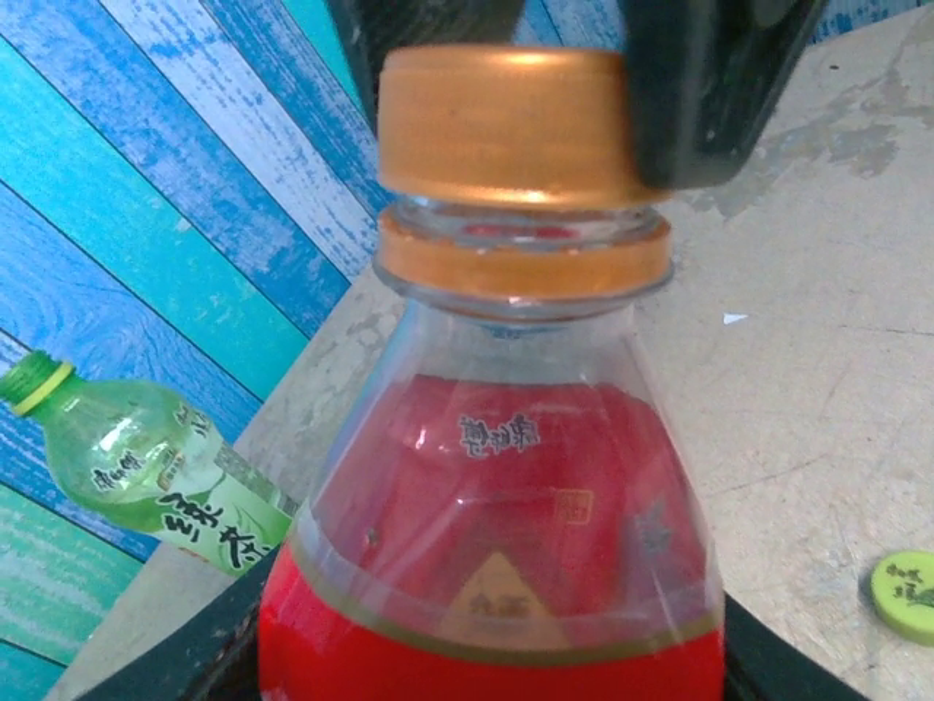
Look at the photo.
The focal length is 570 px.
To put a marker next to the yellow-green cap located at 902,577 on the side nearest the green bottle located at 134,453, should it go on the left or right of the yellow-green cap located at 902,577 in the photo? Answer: left
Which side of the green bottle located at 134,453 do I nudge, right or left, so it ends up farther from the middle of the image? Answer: right
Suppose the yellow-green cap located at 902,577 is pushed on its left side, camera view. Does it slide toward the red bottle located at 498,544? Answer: no
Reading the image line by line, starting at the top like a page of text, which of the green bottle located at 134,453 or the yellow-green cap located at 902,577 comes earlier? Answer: the green bottle
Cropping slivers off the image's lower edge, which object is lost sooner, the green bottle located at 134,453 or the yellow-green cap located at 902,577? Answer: the yellow-green cap
